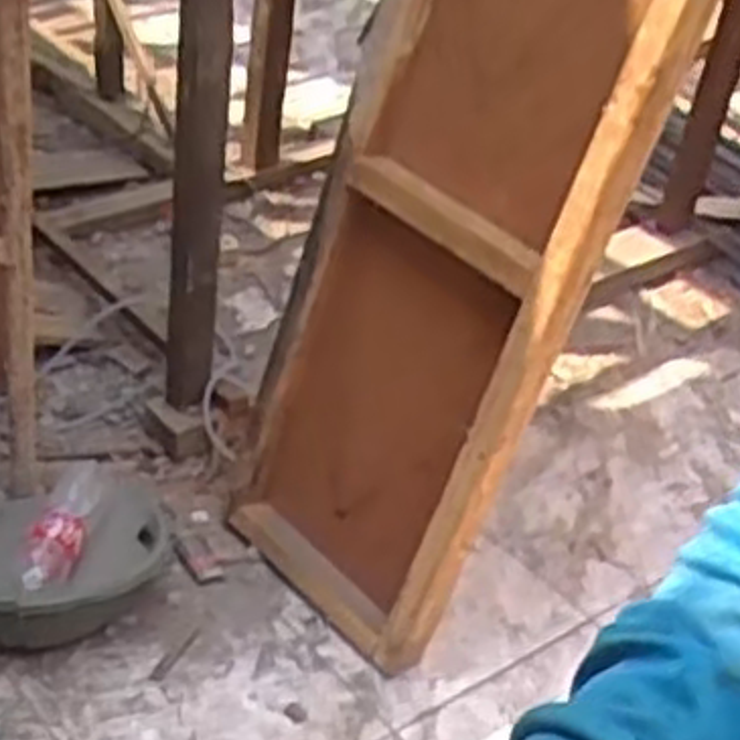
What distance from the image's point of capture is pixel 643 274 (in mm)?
2671

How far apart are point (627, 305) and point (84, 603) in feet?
4.43

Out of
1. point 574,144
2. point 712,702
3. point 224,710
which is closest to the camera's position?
point 712,702

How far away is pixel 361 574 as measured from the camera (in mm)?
1843

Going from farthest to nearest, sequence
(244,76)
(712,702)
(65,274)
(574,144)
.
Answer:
(244,76), (65,274), (574,144), (712,702)

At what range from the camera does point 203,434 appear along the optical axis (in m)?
2.10

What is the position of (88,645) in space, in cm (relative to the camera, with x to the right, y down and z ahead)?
(-39.0, 38.2, 172.0)

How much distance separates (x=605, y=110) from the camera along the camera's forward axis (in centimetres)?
143.9

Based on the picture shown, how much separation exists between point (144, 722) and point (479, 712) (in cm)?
45.4

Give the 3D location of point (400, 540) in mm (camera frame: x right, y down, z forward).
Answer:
(41, 239, 1792)

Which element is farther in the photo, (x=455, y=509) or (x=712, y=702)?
(x=455, y=509)

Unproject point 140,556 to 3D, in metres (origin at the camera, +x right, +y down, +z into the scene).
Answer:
(-0.334, 0.272, 1.835)

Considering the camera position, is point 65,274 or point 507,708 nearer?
point 507,708

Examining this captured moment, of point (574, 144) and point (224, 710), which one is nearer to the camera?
point (574, 144)

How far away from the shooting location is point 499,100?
5.261 feet

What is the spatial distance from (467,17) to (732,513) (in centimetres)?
125.1

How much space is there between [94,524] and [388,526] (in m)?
0.44

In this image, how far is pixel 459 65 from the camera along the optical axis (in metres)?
1.64

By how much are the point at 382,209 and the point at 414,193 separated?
2.07 inches

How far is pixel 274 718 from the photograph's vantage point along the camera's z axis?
170.2 cm

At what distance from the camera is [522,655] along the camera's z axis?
1.82 metres

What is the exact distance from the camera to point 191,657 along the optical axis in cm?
174.7

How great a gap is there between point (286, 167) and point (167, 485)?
1028 mm
